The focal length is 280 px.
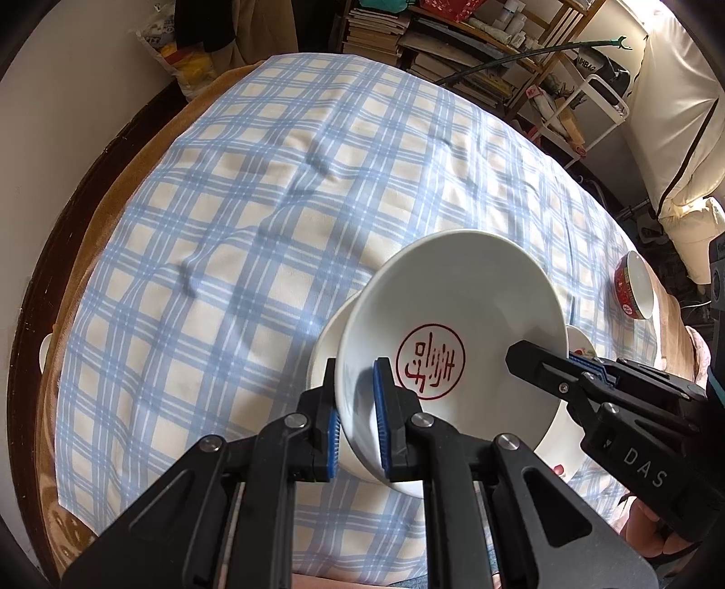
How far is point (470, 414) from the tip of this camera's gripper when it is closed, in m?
0.069

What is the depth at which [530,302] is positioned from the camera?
0.397 ft

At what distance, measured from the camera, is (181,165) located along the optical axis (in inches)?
9.04

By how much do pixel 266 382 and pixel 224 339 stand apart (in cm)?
4.5

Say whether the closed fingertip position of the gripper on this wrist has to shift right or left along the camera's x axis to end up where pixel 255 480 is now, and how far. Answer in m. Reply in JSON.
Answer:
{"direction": "left", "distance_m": 0.024}

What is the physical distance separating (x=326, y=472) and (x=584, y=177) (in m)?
1.663

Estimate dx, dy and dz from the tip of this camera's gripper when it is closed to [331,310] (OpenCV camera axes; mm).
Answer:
(-21, -23, 80)

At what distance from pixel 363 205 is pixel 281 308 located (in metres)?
0.110

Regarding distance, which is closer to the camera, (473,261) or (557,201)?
(473,261)

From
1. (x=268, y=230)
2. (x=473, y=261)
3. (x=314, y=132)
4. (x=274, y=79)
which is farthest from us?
(x=274, y=79)

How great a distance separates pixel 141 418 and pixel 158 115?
3.626 feet

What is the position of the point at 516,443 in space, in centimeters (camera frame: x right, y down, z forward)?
(4.4, 4.1, 6.0)

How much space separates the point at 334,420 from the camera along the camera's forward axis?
81 millimetres

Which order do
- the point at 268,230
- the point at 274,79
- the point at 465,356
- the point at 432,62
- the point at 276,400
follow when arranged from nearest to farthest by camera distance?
1. the point at 465,356
2. the point at 276,400
3. the point at 268,230
4. the point at 274,79
5. the point at 432,62

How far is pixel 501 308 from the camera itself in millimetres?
131

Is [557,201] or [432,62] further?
[432,62]

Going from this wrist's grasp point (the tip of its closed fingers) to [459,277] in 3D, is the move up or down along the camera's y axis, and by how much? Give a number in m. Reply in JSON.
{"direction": "up", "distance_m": 0.043}

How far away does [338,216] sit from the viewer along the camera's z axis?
0.728ft

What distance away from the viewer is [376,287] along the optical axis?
0.332 ft

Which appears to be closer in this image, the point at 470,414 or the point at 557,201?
the point at 470,414

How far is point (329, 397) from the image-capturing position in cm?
8.8

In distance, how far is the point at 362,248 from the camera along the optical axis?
221 mm

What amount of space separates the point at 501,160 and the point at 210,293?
36.8cm

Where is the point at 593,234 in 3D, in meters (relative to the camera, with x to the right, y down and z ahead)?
(0.369, -0.096, 0.317)

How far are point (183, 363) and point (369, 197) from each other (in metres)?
0.205

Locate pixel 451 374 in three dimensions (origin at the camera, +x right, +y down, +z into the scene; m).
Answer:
(0.050, 0.043, 0.140)

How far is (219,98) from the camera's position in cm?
27.7
